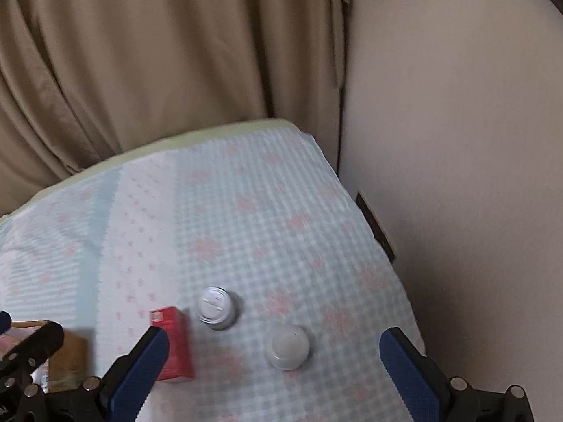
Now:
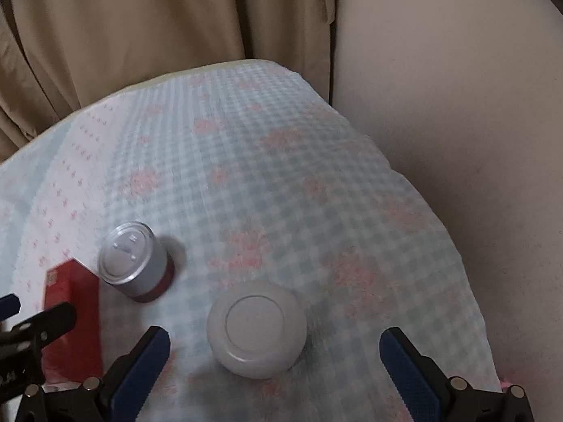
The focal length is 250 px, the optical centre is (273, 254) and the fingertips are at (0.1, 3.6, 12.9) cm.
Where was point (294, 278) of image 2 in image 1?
[305, 319]
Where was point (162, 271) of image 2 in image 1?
[233, 315]
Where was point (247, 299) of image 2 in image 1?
[283, 331]
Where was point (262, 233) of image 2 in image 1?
[288, 293]
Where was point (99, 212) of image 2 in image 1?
[175, 268]
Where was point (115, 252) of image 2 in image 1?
[206, 304]
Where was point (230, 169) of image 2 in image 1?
[267, 247]
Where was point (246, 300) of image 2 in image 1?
[282, 332]
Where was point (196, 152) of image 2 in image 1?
[242, 229]
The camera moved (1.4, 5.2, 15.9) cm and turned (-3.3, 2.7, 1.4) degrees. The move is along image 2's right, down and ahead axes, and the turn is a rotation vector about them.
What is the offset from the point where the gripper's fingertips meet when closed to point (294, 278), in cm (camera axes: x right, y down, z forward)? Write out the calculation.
In image 1: (305, 319)
Lens distortion: too large to triangulate
Depth by eye ≈ 18.2 cm
Right of the camera = (x − centre x) × depth ÷ focal length = (294 − 273) × 18.2 ÷ 250 = 1.5 cm
Down from the camera = (y − centre y) × depth ÷ focal length = (278 − 254) × 18.2 ÷ 250 = 1.7 cm
From the fingertips = (right, down, depth) − fingertips = (1.5, 1.7, 18.2) − (0.1, 3.6, 12.9) = (1.4, -1.9, 5.3) cm
Would the fingertips close on that exact spot? no
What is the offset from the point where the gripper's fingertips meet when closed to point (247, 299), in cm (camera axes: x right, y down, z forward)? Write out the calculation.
In image 1: (283, 331)
Lens distortion: small
Without the rotation = (283, 331) rotated by (3.3, -2.7, -1.4) degrees = (273, 315)
Parallax in x = 273 − 247 = 26 px
Pixels from centre = 273 − 273 = 0 px
Depth = (focal length × move right − pixels from centre × move ahead) ÷ parallax = (250 × 1.4 − 0 × 15.9) ÷ 26 = (350 − 0) ÷ 26 = 350 ÷ 26 = 13.5 cm
Right of the camera = (x − centre x) × depth ÷ focal length = (247 − 273) × 13.5 ÷ 250 = -1.4 cm
Down from the camera = (y − centre y) × depth ÷ focal length = (299 − 254) × 13.5 ÷ 250 = 2.4 cm
From the fingertips = (right, down, depth) − fingertips = (-1.4, 2.4, 13.5) − (0.1, 3.6, 12.9) = (-1.5, -1.2, 0.6) cm
Would the fingertips close on that exact spot? maybe
